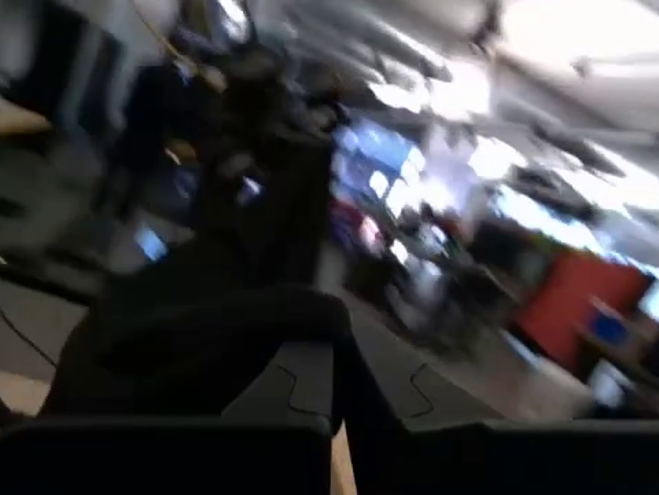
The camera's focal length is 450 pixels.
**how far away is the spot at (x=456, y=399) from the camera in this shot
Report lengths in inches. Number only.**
2.6

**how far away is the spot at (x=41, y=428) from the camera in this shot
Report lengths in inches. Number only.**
1.3

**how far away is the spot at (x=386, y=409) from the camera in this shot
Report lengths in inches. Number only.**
2.5

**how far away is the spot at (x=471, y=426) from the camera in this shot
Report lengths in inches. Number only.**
1.7

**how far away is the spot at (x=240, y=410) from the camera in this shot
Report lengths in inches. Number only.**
2.3

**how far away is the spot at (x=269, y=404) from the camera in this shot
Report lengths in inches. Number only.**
2.4

